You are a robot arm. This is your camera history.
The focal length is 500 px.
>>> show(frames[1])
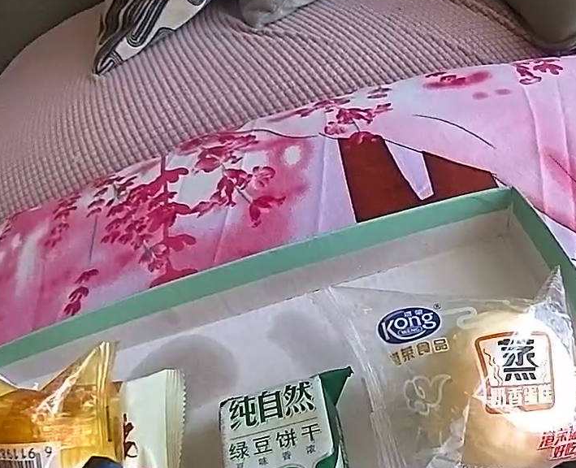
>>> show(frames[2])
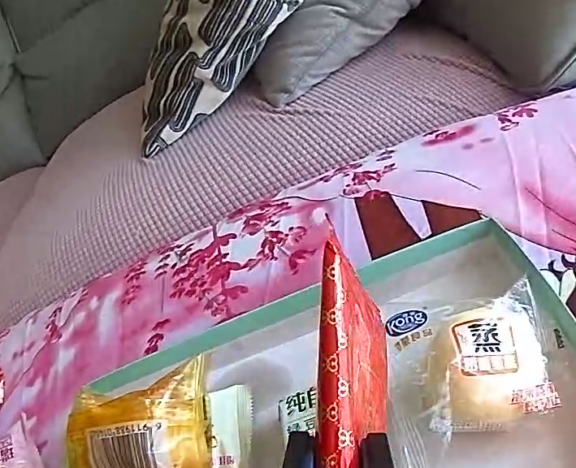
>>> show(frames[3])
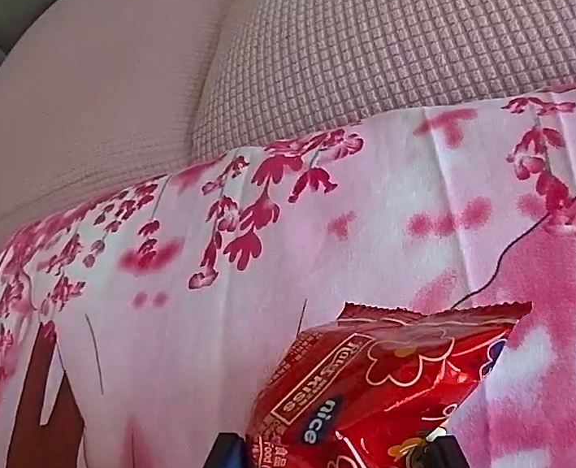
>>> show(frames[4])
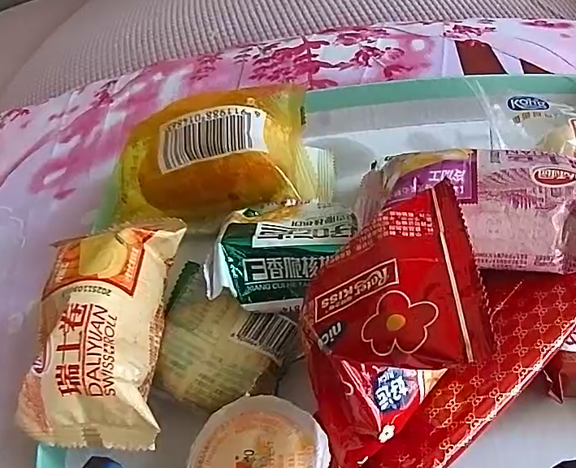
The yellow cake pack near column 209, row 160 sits 21.1 cm from the camera.
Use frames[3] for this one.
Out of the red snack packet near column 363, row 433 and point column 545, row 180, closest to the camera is the red snack packet near column 363, row 433.
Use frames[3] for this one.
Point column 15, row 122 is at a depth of 59.7 cm.
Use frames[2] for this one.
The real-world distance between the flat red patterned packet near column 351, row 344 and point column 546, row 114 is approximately 33.6 cm.
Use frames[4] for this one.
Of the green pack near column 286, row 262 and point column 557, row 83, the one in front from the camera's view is the green pack near column 286, row 262.
